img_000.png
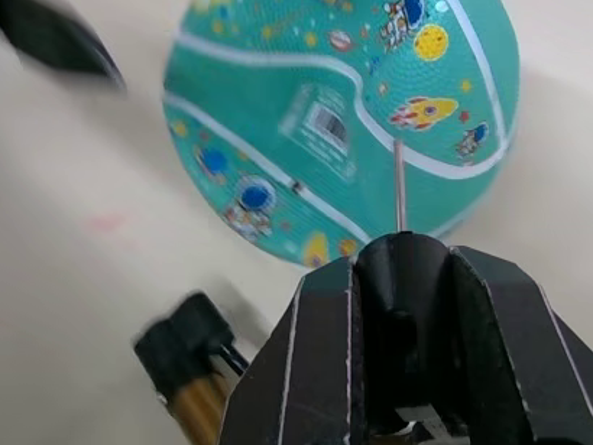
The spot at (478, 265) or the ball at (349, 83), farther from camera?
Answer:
the ball at (349, 83)
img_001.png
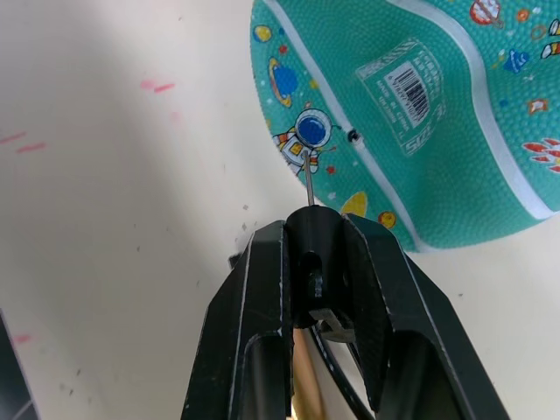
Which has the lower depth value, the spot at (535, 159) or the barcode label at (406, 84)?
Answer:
the spot at (535, 159)
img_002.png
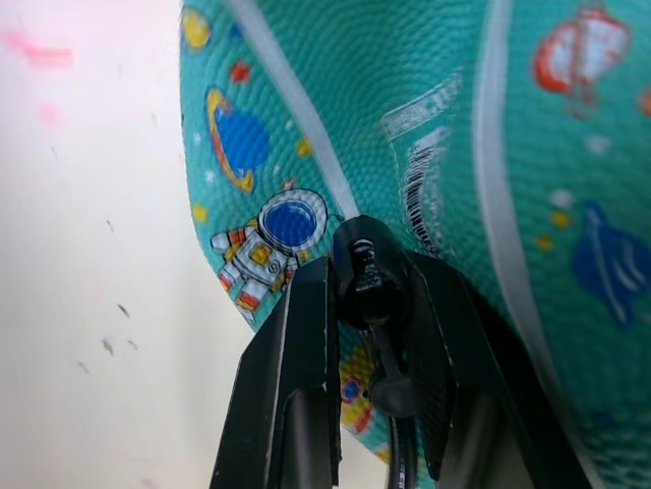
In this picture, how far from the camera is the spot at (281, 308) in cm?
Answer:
7.5 centimeters
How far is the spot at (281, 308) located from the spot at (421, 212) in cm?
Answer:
4.2 centimeters
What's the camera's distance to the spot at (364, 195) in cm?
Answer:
10.3 centimeters
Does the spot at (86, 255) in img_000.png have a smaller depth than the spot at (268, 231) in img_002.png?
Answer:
no
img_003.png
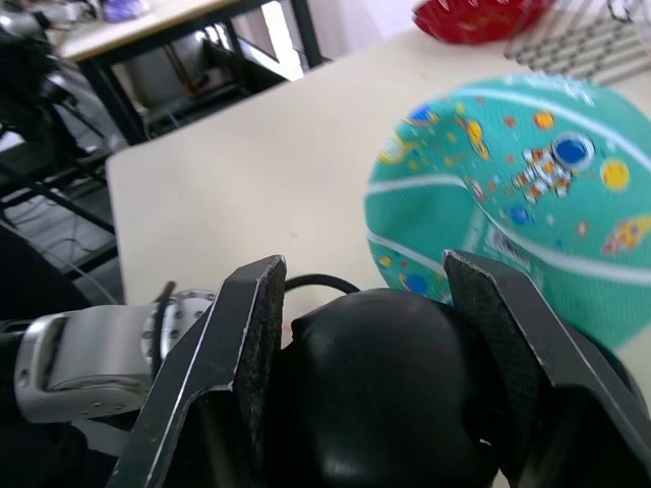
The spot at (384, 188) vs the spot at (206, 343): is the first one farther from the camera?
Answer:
yes
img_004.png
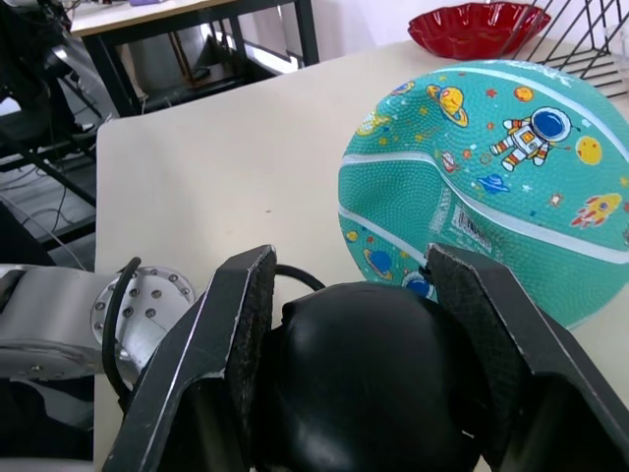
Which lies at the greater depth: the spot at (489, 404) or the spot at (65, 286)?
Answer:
the spot at (65, 286)
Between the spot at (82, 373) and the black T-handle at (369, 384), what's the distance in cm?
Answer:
26.0 centimeters
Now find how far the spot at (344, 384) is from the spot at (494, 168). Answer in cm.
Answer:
13.1 centimeters
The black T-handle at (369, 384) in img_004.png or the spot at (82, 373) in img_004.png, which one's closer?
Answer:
the black T-handle at (369, 384) in img_004.png
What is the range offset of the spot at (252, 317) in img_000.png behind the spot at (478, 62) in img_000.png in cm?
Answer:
7.4 centimeters
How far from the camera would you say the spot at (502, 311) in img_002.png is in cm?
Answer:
6.7 centimeters
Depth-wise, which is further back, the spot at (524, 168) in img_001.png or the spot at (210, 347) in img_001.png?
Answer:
the spot at (524, 168) in img_001.png
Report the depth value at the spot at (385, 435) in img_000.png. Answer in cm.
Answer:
8.6 centimeters
